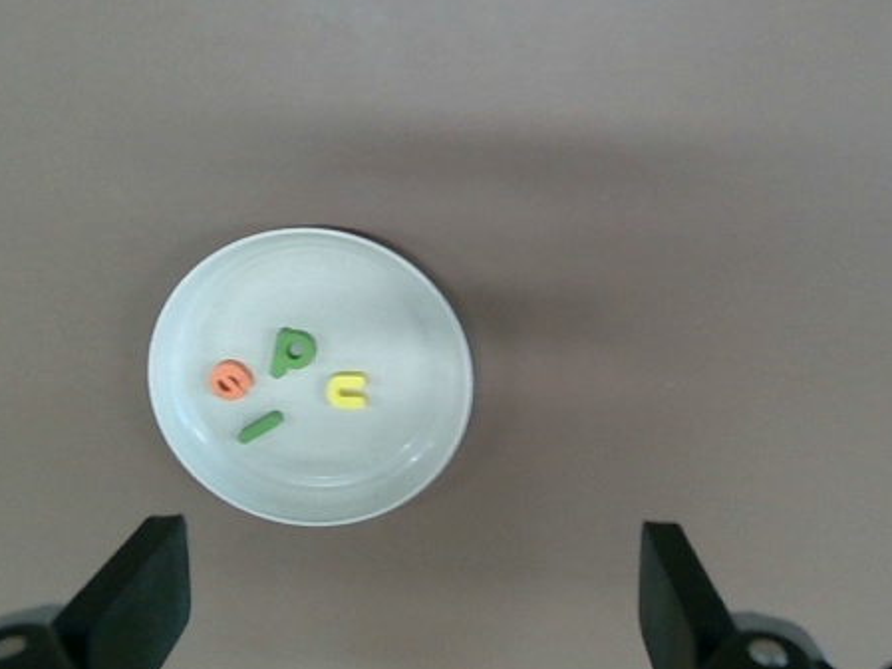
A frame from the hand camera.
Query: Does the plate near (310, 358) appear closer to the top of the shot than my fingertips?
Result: yes
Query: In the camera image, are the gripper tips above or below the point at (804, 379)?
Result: below
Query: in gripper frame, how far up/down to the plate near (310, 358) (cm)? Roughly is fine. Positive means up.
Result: -4
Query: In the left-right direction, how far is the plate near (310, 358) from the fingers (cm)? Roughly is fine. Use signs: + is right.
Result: -9
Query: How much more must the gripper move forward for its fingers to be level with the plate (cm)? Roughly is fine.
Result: 32
